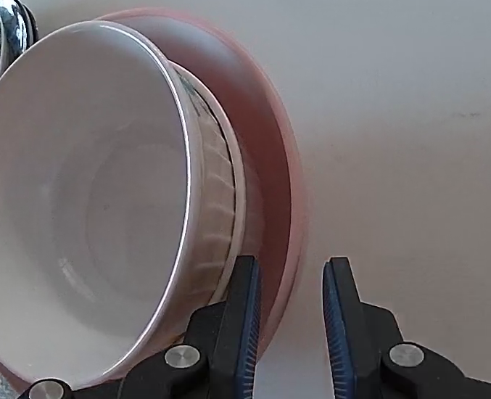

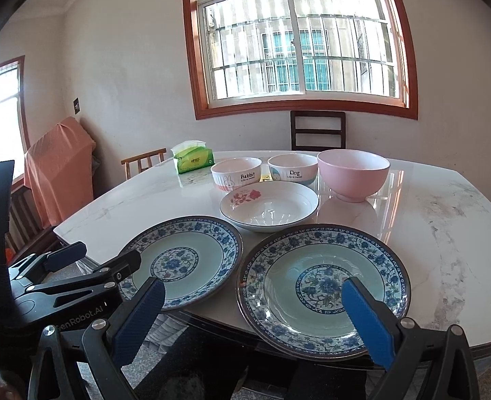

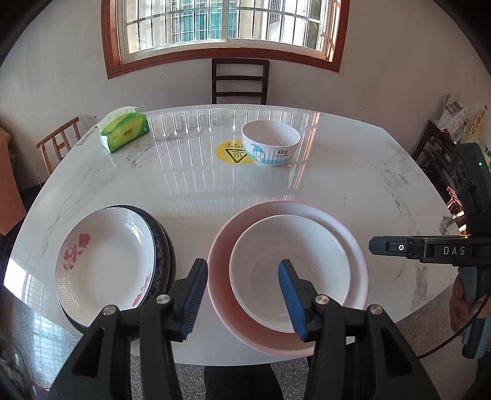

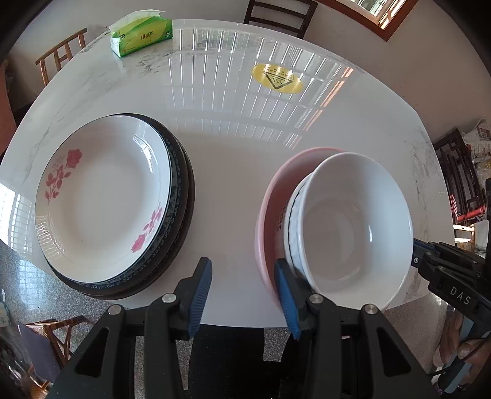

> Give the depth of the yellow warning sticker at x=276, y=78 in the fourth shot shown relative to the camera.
approximately 27.4 cm
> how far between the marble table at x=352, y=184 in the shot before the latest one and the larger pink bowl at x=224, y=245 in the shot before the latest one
approximately 32.5 cm
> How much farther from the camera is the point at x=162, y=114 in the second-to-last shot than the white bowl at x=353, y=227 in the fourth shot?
38.9 cm
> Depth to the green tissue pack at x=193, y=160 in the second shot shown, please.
approximately 69.1 cm
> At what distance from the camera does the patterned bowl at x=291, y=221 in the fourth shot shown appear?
approximately 10.8 cm
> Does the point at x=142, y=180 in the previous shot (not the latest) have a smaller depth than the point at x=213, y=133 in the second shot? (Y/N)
Y
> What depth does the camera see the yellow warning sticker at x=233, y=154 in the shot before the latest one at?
approximately 38.9 cm
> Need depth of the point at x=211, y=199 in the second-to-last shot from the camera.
approximately 30.4 cm
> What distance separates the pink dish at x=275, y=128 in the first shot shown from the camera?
approximately 12.5 cm
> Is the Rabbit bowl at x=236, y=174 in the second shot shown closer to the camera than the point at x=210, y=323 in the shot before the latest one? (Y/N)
N
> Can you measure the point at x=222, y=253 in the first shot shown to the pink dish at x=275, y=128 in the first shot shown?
approximately 3.8 cm
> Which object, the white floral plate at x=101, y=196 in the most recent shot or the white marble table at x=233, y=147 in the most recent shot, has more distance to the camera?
the white marble table
